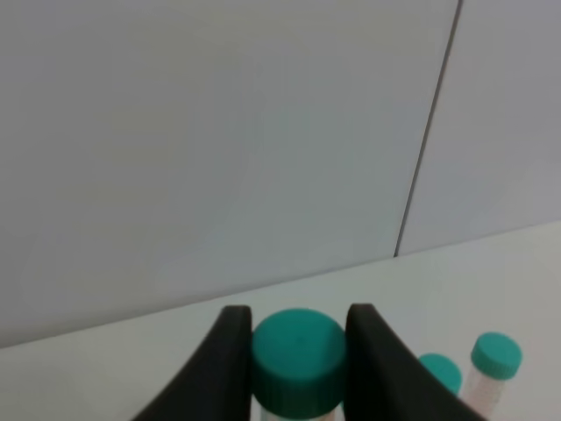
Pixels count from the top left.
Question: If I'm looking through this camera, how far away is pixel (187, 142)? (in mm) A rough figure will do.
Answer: 349mm

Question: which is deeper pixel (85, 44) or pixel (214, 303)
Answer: pixel (214, 303)

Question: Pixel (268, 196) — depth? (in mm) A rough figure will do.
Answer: 404mm

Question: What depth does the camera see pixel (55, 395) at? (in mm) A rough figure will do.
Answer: 325mm

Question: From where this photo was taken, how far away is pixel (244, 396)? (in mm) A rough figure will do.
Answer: 106mm

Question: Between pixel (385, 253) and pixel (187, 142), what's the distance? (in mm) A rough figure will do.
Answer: 235mm

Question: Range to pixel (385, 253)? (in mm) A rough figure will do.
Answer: 501mm

